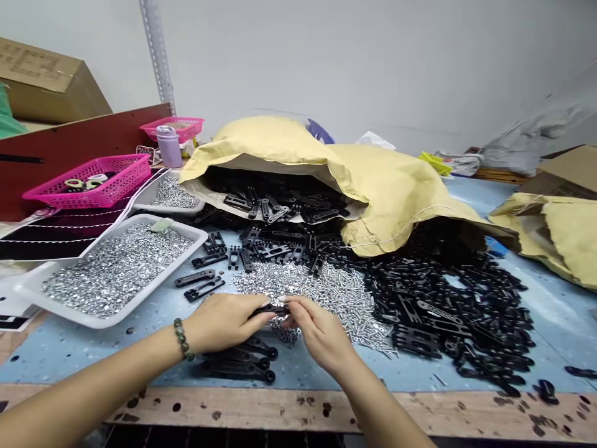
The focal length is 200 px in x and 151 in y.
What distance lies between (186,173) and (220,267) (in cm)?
26.8

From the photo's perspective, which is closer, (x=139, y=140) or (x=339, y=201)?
(x=339, y=201)

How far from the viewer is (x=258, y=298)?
0.262m

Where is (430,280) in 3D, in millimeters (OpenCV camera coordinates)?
(281, 166, 491)

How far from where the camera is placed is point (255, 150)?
1.469ft

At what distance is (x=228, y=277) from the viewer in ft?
1.231

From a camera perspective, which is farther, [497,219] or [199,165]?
[497,219]

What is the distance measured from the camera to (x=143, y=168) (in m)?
0.471

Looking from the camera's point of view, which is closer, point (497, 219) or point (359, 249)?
point (359, 249)

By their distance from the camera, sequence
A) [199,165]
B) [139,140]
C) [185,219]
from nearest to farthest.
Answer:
[199,165] < [185,219] < [139,140]

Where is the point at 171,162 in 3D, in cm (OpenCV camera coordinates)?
(-47.9, -31.1, 66.6)

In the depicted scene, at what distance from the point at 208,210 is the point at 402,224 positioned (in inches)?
18.49

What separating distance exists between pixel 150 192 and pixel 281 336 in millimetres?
570

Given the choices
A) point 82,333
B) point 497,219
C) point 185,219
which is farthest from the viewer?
point 497,219

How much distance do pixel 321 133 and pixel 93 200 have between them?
1.251 meters

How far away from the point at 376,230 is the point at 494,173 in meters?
1.986

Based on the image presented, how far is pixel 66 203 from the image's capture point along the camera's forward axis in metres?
0.344

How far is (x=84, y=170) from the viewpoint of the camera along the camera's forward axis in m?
0.432

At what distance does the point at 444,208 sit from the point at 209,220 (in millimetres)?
497

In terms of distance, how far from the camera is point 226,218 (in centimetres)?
47.3

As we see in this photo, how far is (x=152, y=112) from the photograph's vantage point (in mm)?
691

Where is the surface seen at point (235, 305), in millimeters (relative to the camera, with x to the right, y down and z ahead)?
(-79, 137, 236)

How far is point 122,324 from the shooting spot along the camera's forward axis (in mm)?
255
